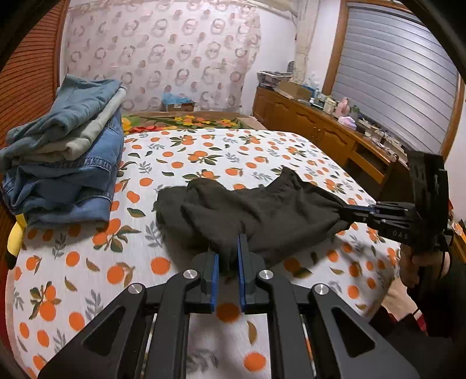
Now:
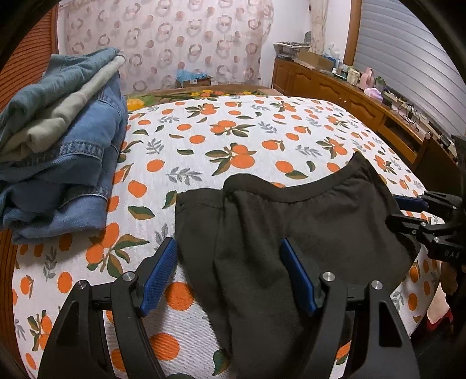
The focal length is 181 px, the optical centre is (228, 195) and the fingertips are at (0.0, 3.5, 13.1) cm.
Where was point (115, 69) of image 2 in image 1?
[120, 102]
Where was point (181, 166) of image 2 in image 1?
[165, 184]
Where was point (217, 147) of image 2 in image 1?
[192, 171]
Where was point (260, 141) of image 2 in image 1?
[224, 168]
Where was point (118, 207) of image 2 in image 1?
[119, 208]
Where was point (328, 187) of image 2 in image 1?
[264, 194]
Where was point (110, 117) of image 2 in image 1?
[117, 142]
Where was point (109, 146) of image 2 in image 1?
[114, 164]
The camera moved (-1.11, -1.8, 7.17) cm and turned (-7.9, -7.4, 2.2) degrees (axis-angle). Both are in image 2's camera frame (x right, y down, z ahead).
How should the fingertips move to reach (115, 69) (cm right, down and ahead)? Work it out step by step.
Same point in image 1: (120, 102)
Lens distortion: too large to triangulate
Depth by eye ≈ 14.9 cm
Right of the camera ≈ -14.0 cm
Down from the camera ≈ -15.7 cm
Offset = (right, down, depth) - fingertips = (-14.0, -15.7, 14.9) - (0.0, 3.5, 13.1) = (-14.0, -19.2, 1.8) cm
Between the fingers? no
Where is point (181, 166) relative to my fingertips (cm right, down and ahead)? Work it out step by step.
Same point in image 1: (165, 184)
Lens distortion: small
With the camera's turn undone = (165, 184) rotated by (7.9, 7.4, -2.2) degrees = (189, 161)
Shift in x = 189 - 181 = 8 px, too small to triangulate
Depth by eye ≈ 17.9 cm
Right of the camera = (x - centre x) · depth / focal length = (181 - 228) · 17.9 / 181 = -4.6 cm
Down from the camera = (y - centre y) · depth / focal length = (166 - 195) · 17.9 / 181 = -2.9 cm
Offset = (right, down, depth) - fingertips = (-4.6, -2.9, 17.9) - (0.0, 3.5, 13.1) = (-4.6, -6.4, 4.8) cm
Between the fingers? no
